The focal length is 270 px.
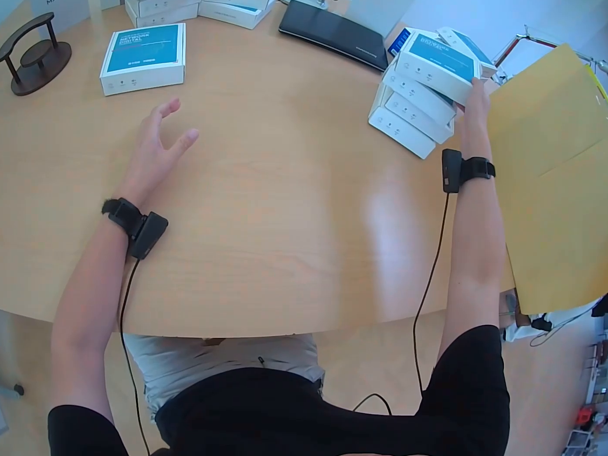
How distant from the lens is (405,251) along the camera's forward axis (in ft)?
1.96

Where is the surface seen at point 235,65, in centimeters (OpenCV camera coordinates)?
(-15.3, -38.0, 53.2)

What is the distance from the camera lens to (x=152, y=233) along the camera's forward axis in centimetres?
34.3

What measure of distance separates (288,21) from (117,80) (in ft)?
1.62

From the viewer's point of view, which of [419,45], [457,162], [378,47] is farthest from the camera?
[378,47]

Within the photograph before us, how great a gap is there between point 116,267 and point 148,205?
0.359 ft

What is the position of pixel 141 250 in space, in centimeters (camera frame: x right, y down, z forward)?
(-23.1, 3.3, 33.5)

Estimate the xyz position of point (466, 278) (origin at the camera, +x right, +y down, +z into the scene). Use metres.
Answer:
(0.239, 0.074, 0.339)

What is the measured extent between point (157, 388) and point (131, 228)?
390 mm

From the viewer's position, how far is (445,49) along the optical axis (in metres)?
0.45

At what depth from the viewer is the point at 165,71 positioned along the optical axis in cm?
40.2

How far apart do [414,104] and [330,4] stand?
605 millimetres

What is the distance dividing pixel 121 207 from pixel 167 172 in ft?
0.29

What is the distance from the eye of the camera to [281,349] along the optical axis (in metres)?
0.60

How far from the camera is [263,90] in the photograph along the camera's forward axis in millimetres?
532

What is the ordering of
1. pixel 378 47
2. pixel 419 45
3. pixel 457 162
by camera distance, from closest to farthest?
1. pixel 457 162
2. pixel 419 45
3. pixel 378 47

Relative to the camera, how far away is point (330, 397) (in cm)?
102.3

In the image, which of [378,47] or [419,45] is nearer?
[419,45]

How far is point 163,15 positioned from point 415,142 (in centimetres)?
71.3

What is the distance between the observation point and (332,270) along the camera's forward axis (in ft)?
1.50

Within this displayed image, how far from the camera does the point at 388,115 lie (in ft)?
1.86
